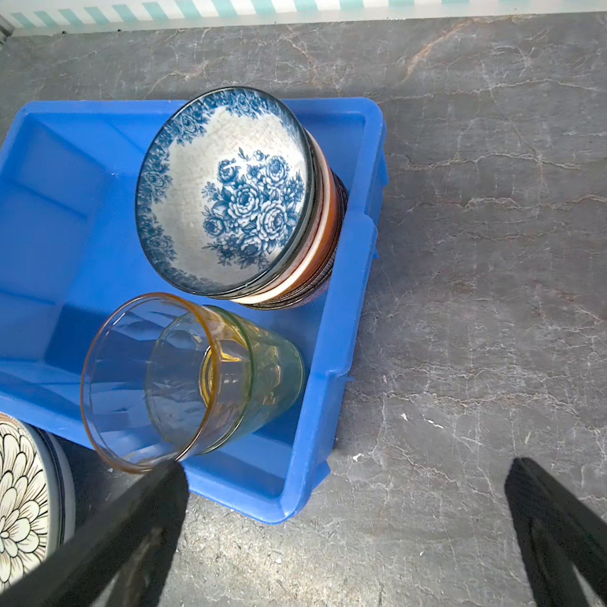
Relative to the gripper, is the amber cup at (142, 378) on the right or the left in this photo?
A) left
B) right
A)
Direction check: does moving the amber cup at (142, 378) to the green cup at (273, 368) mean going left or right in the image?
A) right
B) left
A)
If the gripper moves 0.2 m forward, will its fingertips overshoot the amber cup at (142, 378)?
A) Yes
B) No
A)
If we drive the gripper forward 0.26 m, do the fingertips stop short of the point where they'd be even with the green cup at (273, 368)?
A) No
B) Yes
A)
